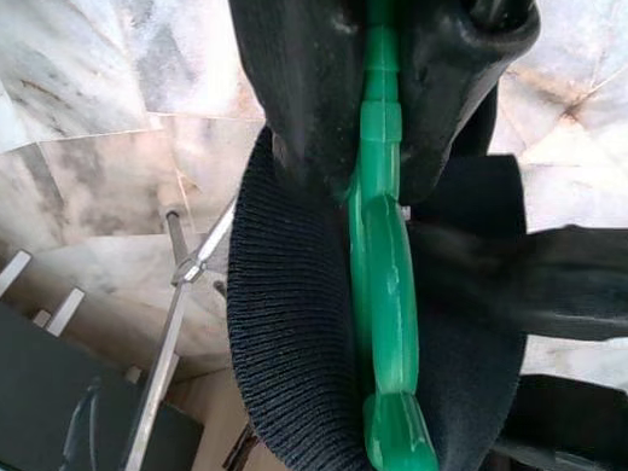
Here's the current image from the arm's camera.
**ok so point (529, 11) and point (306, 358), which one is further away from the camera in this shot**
point (306, 358)

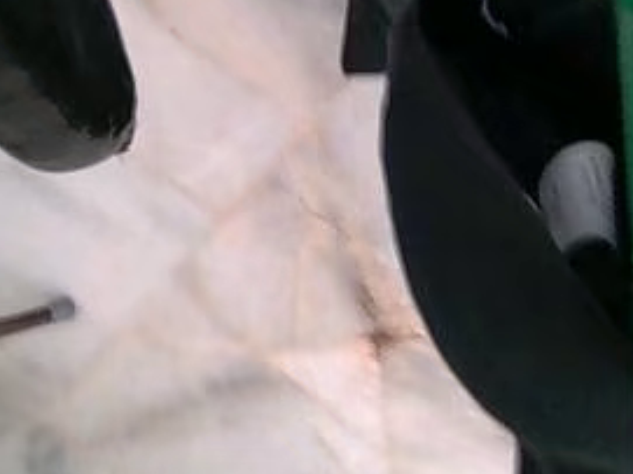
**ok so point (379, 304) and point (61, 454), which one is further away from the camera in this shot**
point (61, 454)

